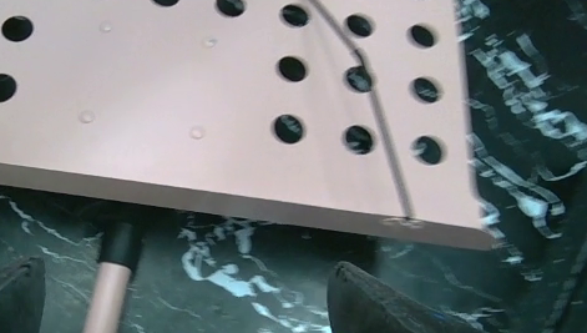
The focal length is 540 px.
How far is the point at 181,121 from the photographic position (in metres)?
0.311

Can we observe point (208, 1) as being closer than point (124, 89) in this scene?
No

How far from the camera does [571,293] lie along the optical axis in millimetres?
422

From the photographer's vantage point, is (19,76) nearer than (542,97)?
Yes

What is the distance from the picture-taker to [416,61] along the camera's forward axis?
0.372 meters

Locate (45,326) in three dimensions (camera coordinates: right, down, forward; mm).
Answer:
(-151, 98, 304)

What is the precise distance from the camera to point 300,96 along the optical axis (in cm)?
33.9

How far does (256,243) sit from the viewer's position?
1.187 ft

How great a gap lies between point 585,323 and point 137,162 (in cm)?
33.7

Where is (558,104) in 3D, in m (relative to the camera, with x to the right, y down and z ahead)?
(0.206, -0.048, 0.476)

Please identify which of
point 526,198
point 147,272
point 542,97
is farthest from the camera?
point 542,97

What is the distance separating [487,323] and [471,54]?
8.29 inches

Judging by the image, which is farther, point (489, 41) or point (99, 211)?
point (489, 41)

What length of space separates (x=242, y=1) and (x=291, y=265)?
177 mm

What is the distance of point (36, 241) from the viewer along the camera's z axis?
12.53 inches

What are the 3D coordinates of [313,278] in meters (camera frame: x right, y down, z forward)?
(0.012, 0.076, 0.366)

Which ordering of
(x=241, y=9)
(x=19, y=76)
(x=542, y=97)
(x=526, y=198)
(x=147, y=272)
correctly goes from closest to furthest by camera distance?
1. (x=19, y=76)
2. (x=147, y=272)
3. (x=241, y=9)
4. (x=526, y=198)
5. (x=542, y=97)

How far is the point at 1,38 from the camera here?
12.07 inches

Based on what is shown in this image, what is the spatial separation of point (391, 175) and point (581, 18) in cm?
29.0

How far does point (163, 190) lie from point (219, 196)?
0.097ft

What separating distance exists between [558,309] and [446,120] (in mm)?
171

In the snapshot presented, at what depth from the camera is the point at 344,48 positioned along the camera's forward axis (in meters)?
0.364

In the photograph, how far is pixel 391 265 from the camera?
1.265 feet
